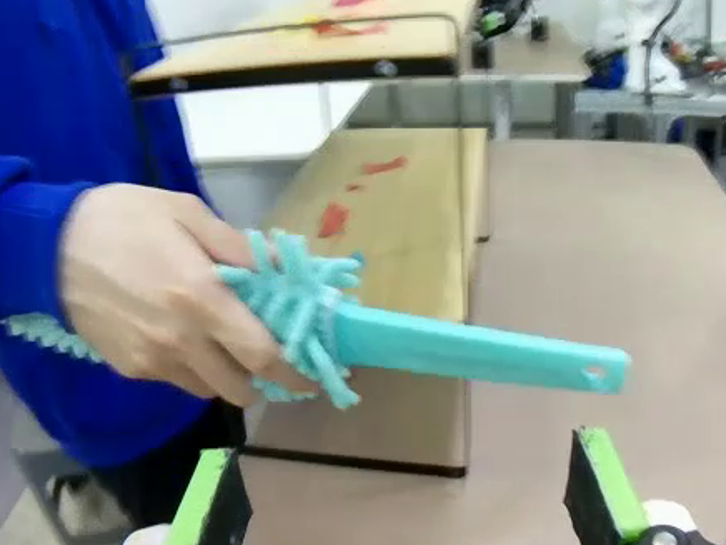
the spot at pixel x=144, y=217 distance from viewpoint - 10.3 inches
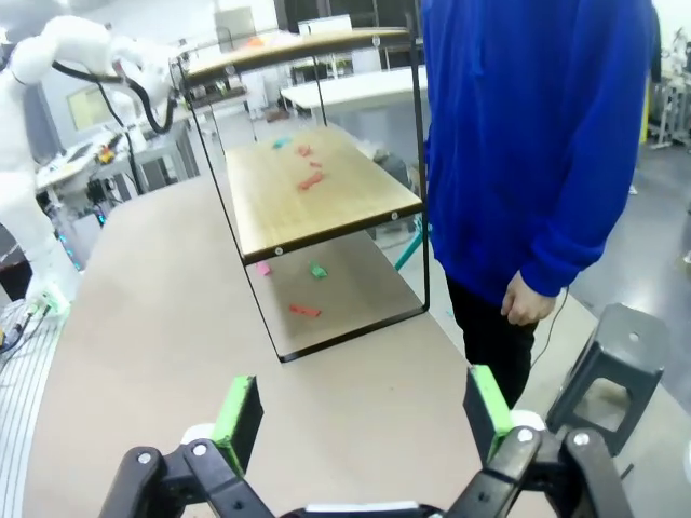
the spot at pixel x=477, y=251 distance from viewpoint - 26.3 inches
